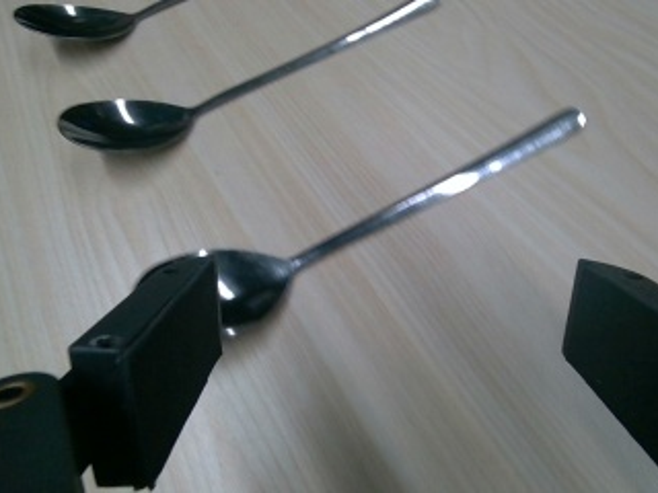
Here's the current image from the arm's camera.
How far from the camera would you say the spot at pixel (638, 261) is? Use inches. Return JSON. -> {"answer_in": 6.0}
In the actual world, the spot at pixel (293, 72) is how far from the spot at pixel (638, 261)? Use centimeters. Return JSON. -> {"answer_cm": 16.4}
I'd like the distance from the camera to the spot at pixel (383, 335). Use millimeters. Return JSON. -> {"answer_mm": 150}
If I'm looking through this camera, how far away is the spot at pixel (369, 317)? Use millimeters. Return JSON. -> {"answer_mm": 153}
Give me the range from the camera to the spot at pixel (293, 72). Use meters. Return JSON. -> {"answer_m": 0.211}
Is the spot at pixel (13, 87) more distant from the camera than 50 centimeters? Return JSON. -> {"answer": false}
